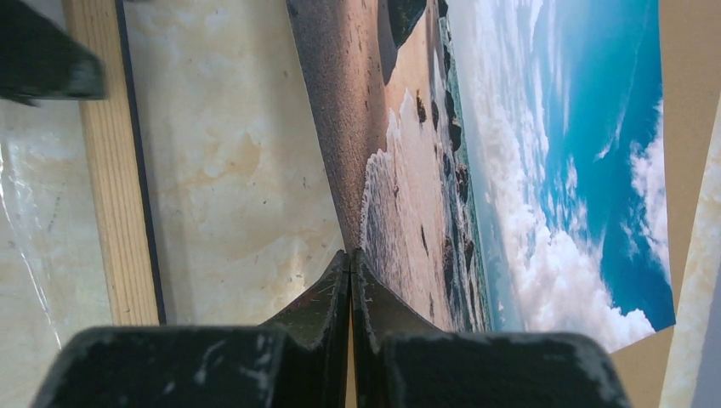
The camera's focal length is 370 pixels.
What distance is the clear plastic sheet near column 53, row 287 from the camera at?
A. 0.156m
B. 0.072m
A. 0.156m
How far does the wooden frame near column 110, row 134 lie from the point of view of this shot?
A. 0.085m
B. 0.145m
B. 0.145m
